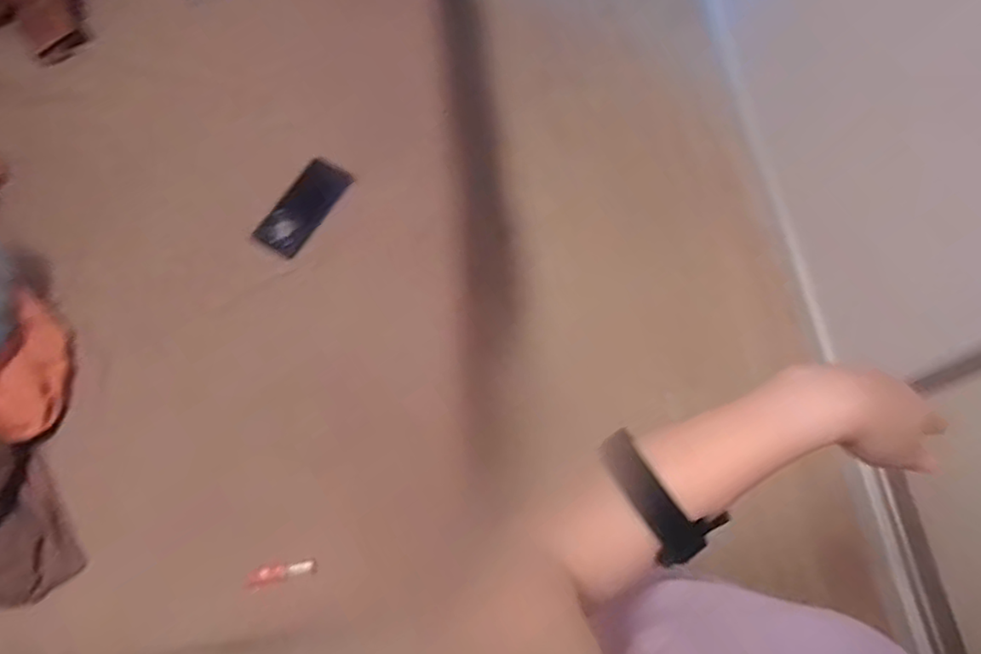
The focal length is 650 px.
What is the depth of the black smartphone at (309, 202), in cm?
99.5
